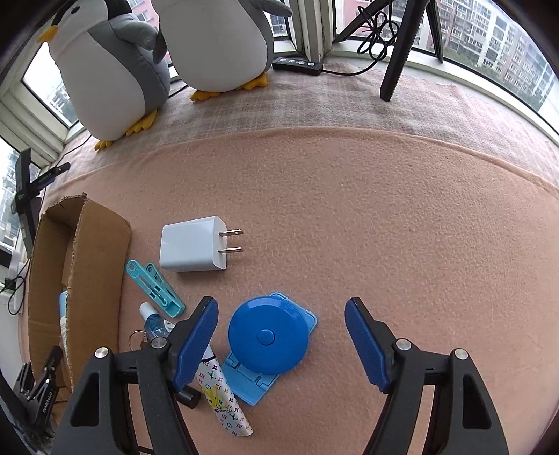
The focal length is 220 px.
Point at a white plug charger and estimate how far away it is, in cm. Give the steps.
Pixel: (195, 245)
Edges: (199, 218), (202, 270)
Size in the image = √((202 - 199)² + (270 - 218)²) = 52 px
Actual size ≈ 3.6 cm
Depth = focal length × actual size / size in the image = 220 × 3.6 / 52 = 15.2 cm
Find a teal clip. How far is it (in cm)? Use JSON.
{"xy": [148, 278], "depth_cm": 13.9}
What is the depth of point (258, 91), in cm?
22.0
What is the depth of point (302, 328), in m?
0.119
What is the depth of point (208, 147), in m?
0.195
